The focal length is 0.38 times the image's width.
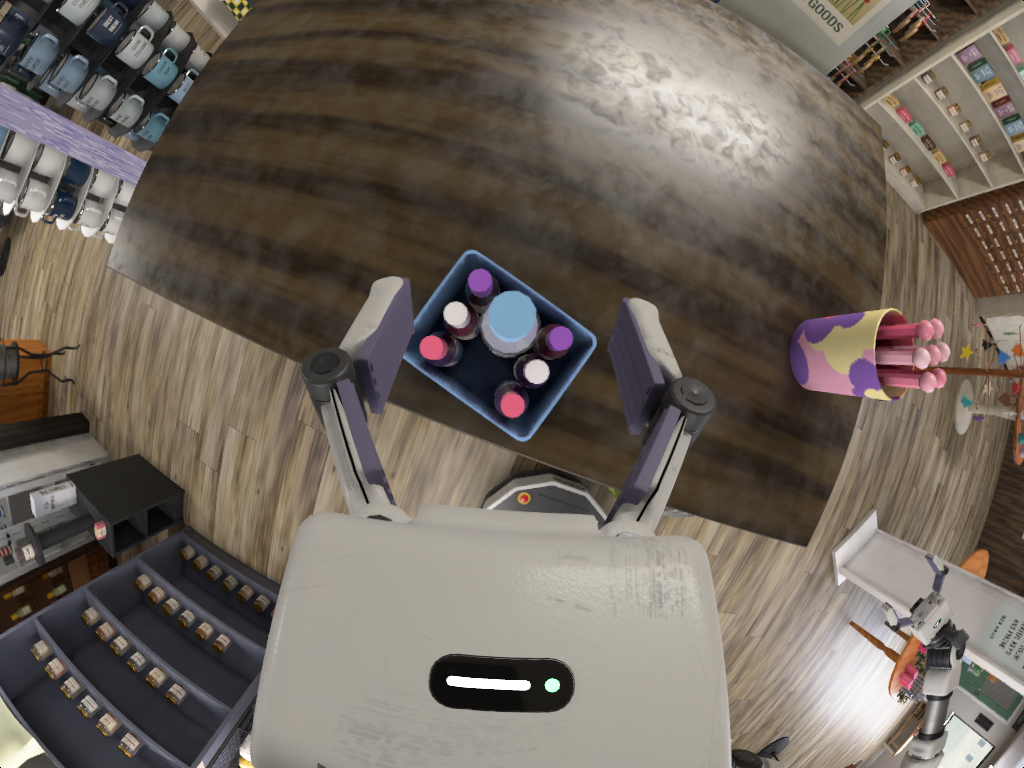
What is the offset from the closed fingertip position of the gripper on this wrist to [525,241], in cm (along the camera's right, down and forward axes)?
(1.5, -13.8, 27.4)

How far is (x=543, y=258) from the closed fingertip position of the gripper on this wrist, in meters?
0.302

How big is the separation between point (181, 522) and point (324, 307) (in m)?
2.387

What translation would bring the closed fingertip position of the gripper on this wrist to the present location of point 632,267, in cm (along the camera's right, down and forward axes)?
(13.8, -11.3, 27.9)

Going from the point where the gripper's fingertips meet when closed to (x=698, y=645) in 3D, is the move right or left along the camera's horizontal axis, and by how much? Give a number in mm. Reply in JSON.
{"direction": "right", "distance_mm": 27}

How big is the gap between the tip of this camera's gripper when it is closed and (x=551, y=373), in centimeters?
28.2

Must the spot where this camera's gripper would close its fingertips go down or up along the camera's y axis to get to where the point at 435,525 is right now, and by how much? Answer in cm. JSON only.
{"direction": "down", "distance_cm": 4.4}

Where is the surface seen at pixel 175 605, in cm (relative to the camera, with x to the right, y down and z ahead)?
(-162.0, 106.6, 112.4)

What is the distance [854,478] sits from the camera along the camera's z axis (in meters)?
1.743

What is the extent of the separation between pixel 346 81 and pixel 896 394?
0.812 meters

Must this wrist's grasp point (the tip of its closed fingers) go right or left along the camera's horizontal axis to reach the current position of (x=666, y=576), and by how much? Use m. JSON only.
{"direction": "right", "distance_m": 0.023}

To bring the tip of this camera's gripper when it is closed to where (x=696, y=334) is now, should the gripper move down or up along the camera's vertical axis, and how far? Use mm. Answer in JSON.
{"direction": "up", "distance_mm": 38}

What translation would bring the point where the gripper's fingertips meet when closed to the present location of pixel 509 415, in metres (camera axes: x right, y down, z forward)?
(-0.003, 0.047, 0.180)

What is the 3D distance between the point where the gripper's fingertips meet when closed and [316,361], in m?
0.068

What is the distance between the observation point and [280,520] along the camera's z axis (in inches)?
65.22

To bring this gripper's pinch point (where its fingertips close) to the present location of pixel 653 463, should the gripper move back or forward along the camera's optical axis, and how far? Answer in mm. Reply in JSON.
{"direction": "back", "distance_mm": 51}

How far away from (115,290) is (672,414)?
3132 mm

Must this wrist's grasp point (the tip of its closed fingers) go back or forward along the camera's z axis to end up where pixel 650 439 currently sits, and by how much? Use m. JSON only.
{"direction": "back", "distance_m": 0.041}

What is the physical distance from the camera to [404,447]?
1.652 metres

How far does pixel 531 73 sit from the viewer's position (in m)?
0.395
